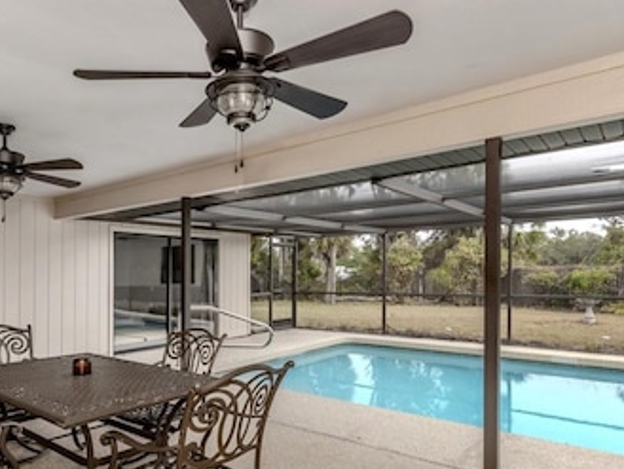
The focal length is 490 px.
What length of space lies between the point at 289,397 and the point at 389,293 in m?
5.59

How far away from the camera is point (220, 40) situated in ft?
5.79

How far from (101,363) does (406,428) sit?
2603 millimetres

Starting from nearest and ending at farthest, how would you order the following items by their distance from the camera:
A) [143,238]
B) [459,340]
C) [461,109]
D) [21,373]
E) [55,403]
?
[55,403] → [21,373] → [461,109] → [143,238] → [459,340]

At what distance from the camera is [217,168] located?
4.68 metres

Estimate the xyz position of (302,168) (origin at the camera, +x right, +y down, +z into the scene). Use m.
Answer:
(-0.12, -0.50, 4.09)

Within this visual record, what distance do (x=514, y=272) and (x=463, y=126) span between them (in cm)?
683

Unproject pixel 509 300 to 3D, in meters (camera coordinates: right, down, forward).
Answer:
(3.34, 1.26, 9.42)

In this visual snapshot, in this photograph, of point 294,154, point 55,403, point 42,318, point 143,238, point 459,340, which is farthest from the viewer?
point 459,340

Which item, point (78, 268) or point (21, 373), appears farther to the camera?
point (78, 268)

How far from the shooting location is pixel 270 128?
391 cm

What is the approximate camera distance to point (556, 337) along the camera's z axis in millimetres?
9083

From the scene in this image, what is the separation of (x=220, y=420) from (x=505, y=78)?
2514mm

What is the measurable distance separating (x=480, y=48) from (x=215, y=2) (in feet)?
5.36

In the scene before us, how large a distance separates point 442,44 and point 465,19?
0.23m

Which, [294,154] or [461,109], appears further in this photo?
[294,154]

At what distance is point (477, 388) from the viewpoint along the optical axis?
22.7 feet

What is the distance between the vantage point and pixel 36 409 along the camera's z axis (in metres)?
2.04

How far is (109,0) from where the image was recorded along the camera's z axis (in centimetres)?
199

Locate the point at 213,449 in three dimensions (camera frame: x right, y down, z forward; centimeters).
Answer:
(-77, 168, 357)

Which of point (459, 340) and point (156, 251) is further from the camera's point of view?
point (459, 340)

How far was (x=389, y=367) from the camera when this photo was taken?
810 cm

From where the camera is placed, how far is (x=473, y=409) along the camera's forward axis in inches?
235
